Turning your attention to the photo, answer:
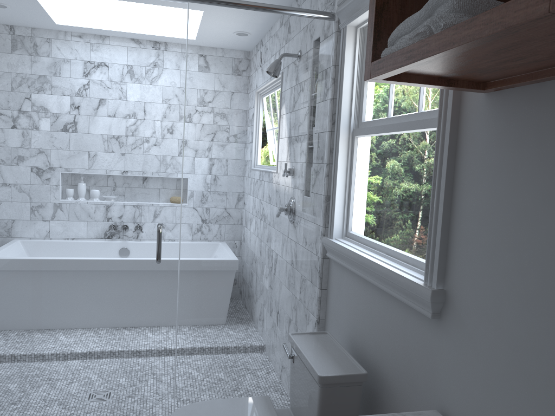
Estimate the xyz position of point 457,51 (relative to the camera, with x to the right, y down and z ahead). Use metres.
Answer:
(0.33, -0.28, 0.87)

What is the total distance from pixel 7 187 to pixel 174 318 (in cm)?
268

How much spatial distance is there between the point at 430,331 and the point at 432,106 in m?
12.2

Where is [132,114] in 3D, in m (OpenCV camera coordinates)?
(-1.98, -1.28, 6.56)

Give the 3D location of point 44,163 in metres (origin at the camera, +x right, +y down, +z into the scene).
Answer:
(-2.93, -0.55, 6.03)

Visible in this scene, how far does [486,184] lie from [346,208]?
1074 millimetres

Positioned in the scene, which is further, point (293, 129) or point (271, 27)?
point (271, 27)

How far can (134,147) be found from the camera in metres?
6.40

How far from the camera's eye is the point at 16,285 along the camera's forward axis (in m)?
4.93

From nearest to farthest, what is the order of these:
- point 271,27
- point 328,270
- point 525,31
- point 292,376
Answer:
point 525,31, point 292,376, point 328,270, point 271,27

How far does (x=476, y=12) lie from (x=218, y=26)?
21.1 ft

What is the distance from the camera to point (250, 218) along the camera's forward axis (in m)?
6.41

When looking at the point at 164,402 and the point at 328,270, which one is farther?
the point at 164,402

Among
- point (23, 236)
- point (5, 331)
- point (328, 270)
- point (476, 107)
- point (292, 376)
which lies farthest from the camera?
point (23, 236)

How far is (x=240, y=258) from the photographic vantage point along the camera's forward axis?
6.54 m

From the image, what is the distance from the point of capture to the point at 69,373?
4307 mm

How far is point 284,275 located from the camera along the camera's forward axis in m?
5.26

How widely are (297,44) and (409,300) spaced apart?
5.44 metres

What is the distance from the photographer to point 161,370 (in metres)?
4.53

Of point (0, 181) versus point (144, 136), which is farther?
point (144, 136)

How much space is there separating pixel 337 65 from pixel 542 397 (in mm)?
1747

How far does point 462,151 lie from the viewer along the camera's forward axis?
141cm

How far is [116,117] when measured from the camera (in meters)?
6.47
